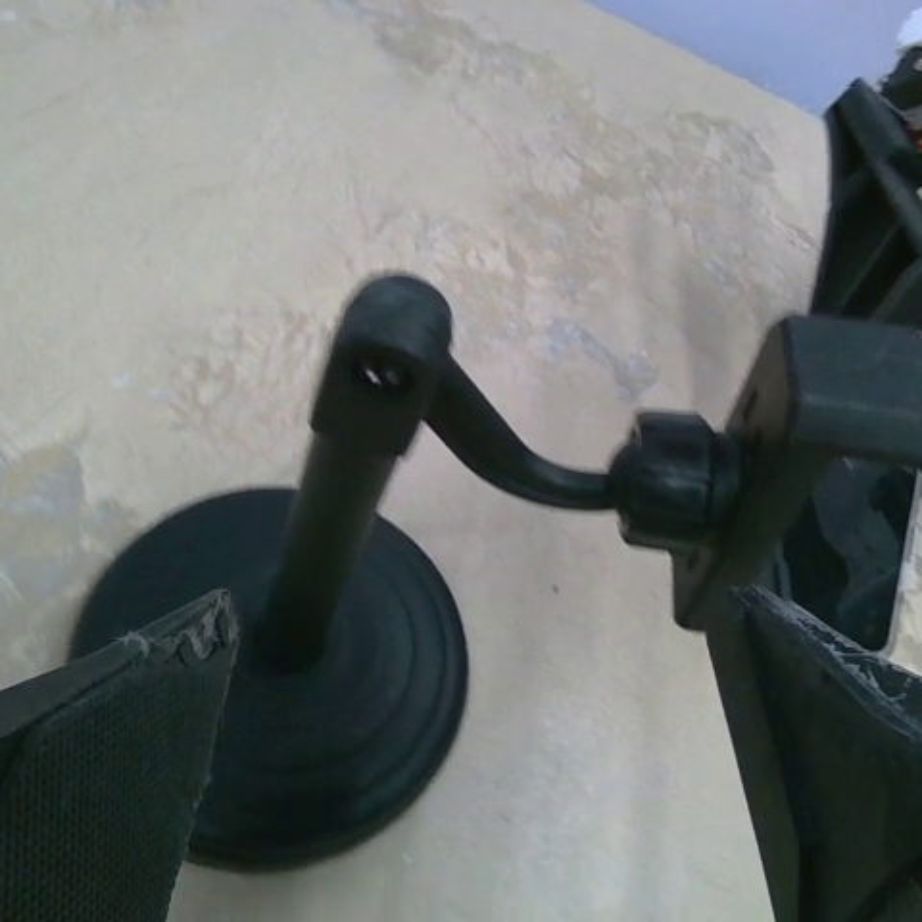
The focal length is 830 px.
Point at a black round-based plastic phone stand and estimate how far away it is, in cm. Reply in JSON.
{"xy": [339, 728], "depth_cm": 22.3}
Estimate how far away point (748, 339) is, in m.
0.427
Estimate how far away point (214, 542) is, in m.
0.244
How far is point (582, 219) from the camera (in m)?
0.433
